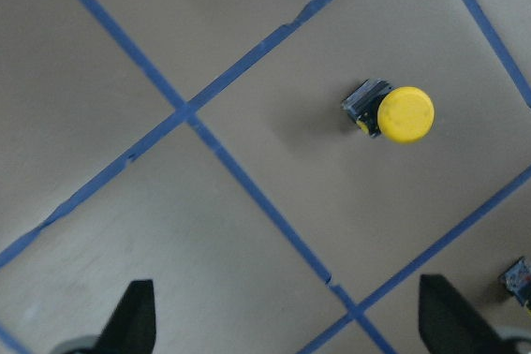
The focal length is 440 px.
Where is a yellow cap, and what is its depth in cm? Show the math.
Position in the image: (405, 113)
Opposite edges: (377, 114), (434, 114)
Size in the image = 434 - 377 = 57 px
Actual size ≈ 3.5 cm
Depth = focal length * actual size / size in the image = 440 * 3.5 / 57 = 27.0 cm
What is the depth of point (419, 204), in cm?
38.6
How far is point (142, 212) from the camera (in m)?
0.355
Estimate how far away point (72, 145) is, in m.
0.338
